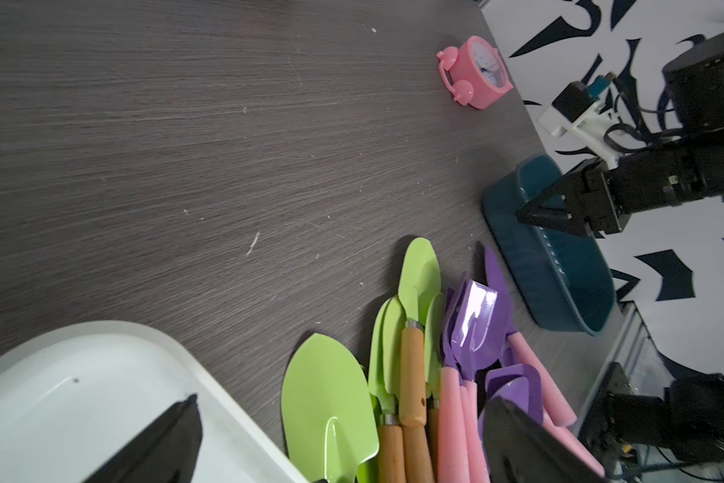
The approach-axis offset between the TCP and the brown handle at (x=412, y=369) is 13 cm.
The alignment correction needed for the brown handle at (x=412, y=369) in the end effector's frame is 7 cm to the right and 12 cm down.
